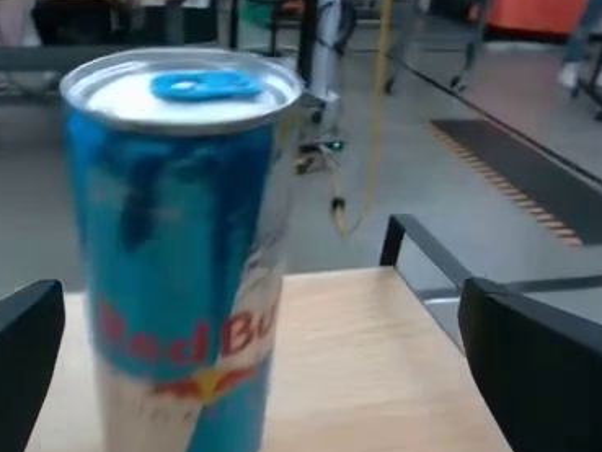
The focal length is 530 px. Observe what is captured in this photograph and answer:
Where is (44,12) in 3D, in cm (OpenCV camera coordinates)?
(-135.3, -113.6, 261.9)

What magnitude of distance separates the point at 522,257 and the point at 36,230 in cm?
197.7

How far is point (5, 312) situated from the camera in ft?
0.27

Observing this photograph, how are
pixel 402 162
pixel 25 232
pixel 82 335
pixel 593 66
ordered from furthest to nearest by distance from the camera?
pixel 593 66 → pixel 402 162 → pixel 25 232 → pixel 82 335

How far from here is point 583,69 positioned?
4.54 m

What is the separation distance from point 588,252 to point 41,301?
260.3cm

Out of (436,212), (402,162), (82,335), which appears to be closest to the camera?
(82,335)

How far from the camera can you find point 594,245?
7.980ft

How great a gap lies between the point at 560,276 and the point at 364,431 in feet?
7.29

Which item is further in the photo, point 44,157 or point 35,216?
point 44,157

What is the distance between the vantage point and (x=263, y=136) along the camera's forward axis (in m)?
0.12

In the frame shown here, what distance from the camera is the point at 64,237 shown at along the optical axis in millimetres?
2015

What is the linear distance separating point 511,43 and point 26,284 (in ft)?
16.63

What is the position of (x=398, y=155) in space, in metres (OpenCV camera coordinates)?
(0.538, -0.398, 3.114)

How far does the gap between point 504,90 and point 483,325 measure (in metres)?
4.64

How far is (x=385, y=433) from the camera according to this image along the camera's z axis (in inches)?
8.18

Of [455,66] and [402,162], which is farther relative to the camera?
[455,66]

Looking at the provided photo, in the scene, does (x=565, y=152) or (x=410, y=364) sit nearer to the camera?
(x=410, y=364)

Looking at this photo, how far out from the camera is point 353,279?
29.0 centimetres

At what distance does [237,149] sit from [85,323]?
0.522 feet

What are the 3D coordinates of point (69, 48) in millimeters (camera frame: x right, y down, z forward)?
(-1150, -887, 2484)

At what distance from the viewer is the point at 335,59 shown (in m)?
3.78

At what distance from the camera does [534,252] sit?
234.5 centimetres
